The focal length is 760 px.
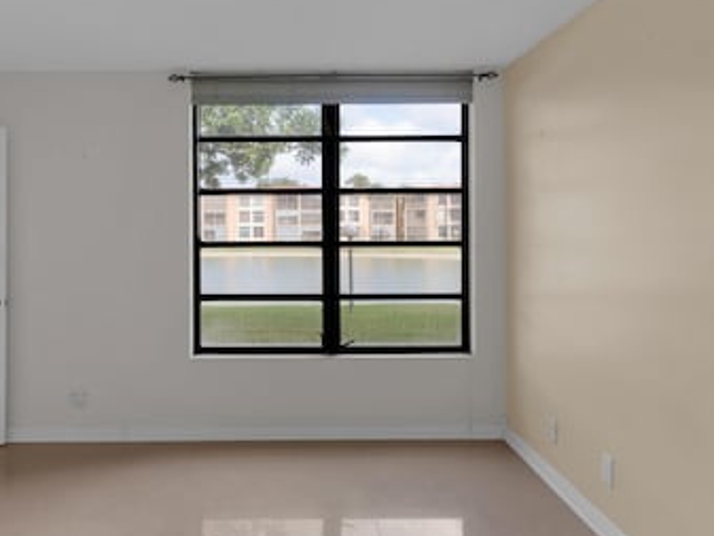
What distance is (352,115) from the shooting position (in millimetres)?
5235

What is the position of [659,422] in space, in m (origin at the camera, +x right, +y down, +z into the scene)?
(1.17, 0.60, 3.13)

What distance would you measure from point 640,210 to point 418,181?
2.21 m

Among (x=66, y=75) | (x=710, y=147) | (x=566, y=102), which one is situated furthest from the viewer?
(x=66, y=75)

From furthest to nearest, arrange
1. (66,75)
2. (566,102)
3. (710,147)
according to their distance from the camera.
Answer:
(66,75) → (566,102) → (710,147)

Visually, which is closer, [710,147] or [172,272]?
[710,147]

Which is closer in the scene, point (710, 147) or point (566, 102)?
point (710, 147)

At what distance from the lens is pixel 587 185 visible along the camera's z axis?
381 cm

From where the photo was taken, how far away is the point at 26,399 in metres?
4.87

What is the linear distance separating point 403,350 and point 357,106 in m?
1.70

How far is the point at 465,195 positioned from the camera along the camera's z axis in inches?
210

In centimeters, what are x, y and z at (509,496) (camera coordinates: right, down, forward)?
(78, 119, 413)

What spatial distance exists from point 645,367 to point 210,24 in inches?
102

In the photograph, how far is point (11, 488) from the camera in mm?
4045

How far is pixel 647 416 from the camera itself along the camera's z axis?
10.6 ft

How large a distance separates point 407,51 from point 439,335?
77.1 inches

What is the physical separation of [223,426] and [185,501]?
1.11 m

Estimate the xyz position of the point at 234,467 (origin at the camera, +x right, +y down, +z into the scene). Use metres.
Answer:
(-0.73, 1.17, 4.49)

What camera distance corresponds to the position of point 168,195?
4.92 metres

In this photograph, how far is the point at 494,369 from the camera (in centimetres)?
520

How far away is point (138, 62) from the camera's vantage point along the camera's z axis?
4608mm

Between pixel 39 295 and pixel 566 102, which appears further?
pixel 39 295

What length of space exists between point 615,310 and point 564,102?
3.94 ft
